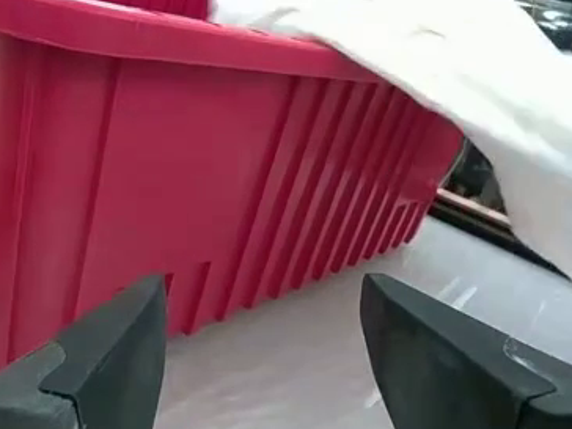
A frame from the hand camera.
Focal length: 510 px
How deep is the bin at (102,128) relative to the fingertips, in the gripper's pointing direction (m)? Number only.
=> 0.108
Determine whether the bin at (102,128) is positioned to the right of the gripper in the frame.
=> No
